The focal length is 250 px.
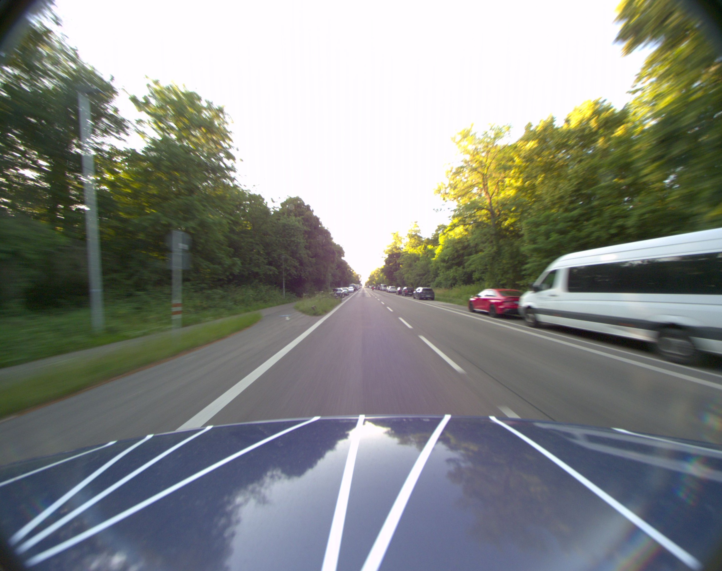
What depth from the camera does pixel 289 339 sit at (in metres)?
8.42

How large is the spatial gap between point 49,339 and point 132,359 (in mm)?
4875

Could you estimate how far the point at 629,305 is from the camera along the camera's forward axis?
583 centimetres

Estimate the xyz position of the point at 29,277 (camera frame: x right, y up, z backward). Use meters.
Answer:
(-11.90, 0.39, -9.07)

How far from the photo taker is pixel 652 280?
5470 millimetres

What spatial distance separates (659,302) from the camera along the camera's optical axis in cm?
527

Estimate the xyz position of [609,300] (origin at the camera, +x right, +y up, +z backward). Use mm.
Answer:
(6180, -294, -6350)

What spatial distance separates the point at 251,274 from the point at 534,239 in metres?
26.9

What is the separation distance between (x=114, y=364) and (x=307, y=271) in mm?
29102

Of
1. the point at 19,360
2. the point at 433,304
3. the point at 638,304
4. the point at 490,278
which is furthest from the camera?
the point at 490,278

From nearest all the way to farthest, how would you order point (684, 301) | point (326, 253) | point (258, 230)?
1. point (684, 301)
2. point (258, 230)
3. point (326, 253)

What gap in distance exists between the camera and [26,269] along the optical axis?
9.39 meters

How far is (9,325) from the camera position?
28.5 feet

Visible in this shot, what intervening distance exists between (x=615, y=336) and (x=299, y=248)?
29150 mm

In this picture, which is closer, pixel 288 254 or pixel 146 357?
pixel 146 357

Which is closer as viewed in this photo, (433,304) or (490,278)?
(433,304)

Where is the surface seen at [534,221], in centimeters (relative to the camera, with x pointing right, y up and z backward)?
(1330, 512, -1957)

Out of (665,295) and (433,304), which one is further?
(433,304)

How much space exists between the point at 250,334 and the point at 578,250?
23074mm

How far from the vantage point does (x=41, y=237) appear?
9719mm

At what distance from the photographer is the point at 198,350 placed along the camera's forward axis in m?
7.10

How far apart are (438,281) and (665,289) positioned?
40.9 meters

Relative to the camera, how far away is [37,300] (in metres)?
13.2
